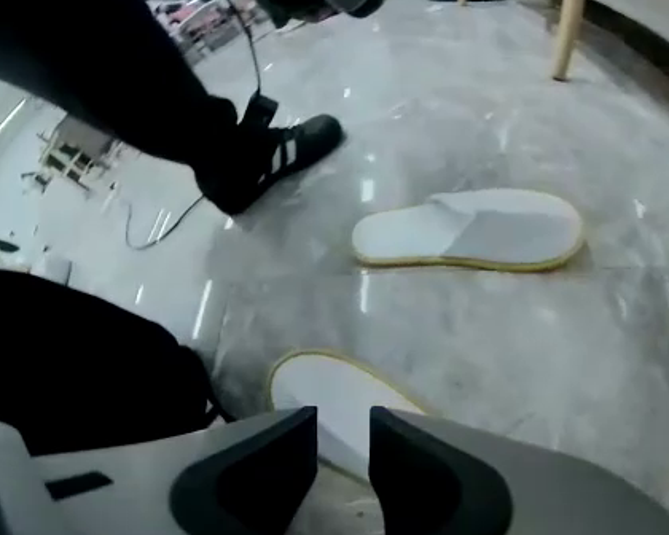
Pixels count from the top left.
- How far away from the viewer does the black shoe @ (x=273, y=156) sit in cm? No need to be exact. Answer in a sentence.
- The black shoe @ (x=273, y=156) is at a depth of 40 centimetres.
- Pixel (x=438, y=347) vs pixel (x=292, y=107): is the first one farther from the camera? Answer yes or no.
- No
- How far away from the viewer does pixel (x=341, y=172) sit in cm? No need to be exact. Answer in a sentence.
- Measured from the camera, pixel (x=341, y=172) is 39 centimetres away.
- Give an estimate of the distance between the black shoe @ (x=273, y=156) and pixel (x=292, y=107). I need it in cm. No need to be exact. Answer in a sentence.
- The segment joining the black shoe @ (x=273, y=156) and pixel (x=292, y=107) has a length of 31 centimetres.
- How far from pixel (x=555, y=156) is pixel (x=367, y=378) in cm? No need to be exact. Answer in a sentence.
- distance from pixel (x=367, y=378) to pixel (x=555, y=156) is roughly 39 centimetres
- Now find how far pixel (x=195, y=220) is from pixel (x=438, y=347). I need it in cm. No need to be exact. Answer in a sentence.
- The straight-line distance between pixel (x=438, y=347) and pixel (x=195, y=220) is 56 centimetres.
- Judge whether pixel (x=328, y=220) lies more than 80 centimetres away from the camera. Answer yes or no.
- No
